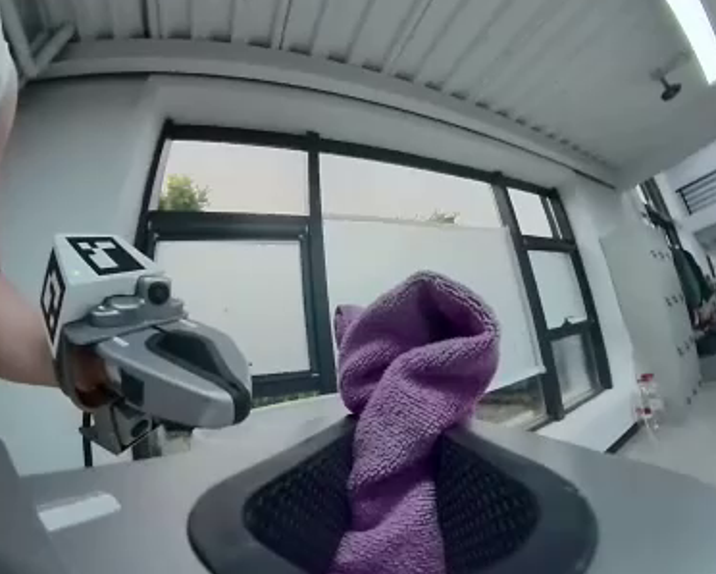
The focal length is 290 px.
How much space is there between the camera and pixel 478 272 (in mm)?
2008

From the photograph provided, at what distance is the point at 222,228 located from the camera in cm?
146.5

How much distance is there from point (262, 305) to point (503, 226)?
1.986 m

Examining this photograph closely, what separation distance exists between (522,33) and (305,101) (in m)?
1.462

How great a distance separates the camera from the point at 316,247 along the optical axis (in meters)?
1.575

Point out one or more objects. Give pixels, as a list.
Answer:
- cloth (405, 395)

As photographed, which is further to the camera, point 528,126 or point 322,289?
point 528,126

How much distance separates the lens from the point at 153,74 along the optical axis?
1275mm

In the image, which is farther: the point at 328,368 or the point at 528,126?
the point at 528,126

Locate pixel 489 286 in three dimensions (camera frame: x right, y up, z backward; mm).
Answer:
(967, 3, -2009)

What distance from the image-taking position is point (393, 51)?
4.935 ft

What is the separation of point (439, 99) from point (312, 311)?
5.542 ft

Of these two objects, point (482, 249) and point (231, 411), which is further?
point (482, 249)

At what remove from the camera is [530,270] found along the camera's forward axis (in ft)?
6.899

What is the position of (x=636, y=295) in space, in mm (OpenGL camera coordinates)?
(2364, -99, -1849)

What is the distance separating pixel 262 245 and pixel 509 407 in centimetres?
192.7

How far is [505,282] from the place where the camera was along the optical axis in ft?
6.780

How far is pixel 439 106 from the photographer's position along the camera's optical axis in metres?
1.766
